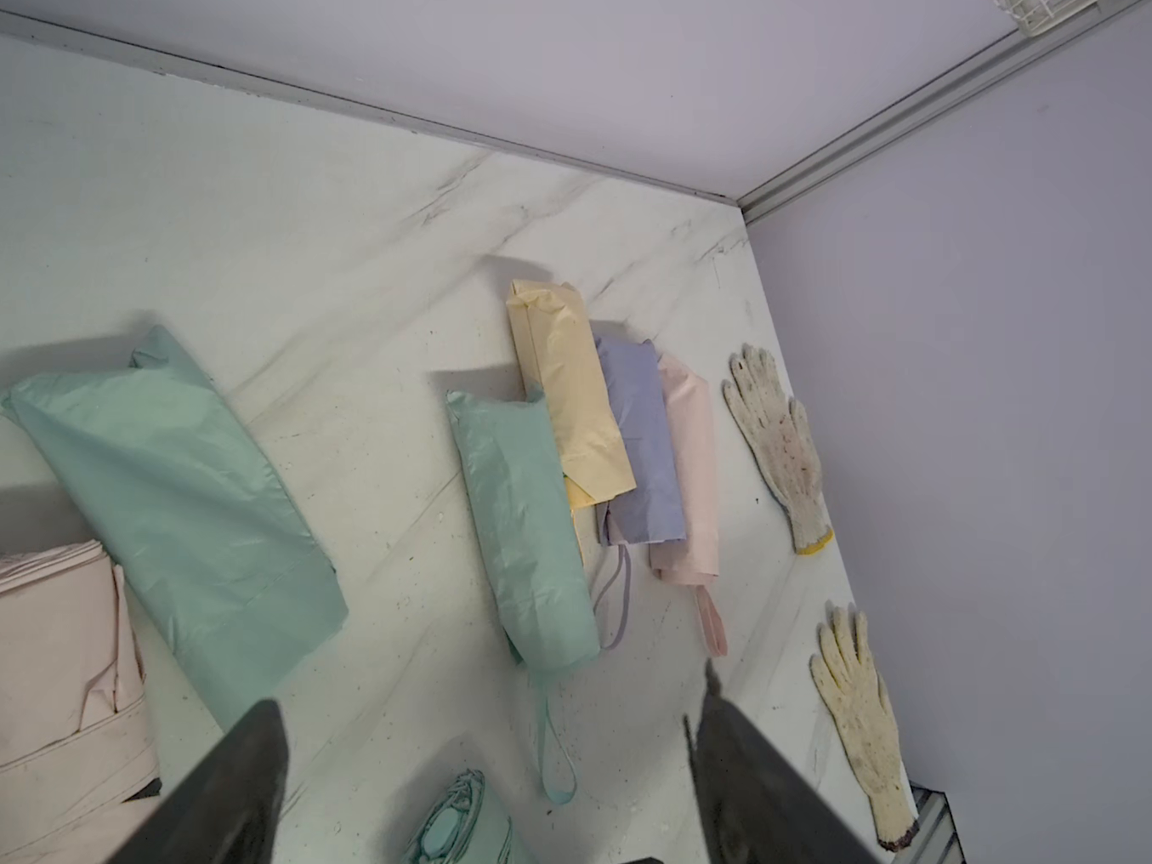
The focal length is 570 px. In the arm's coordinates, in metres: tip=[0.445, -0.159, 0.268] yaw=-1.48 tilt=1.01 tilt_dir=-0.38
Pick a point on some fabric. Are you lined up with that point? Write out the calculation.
Fabric: pixel (167, 474)
Spot straight below the gripper: (218, 684)
Gap right in the image ≈ -0.037 m
Gap up in the image ≈ 0.090 m
Image right, in the arm's axes = (cos(yaw), sin(yaw)) = (cos(-1.48), sin(-1.48)) = (0.091, -0.996)
Image up, in the arm's axes = (-sin(yaw), cos(yaw)) = (0.996, 0.091)
Move = gap right × image right + gap up × image up = -0.037 × (0.091, -0.996) + 0.090 × (0.996, 0.091) = (0.086, 0.045) m
Target = tip + move = (0.445, -0.159) + (0.086, 0.045) = (0.531, -0.114) m
Length of the move = √(0.086² + 0.045²) = 0.097 m
Lined up (within 0.02 m)? 0.097 ≥ 0.02, so no
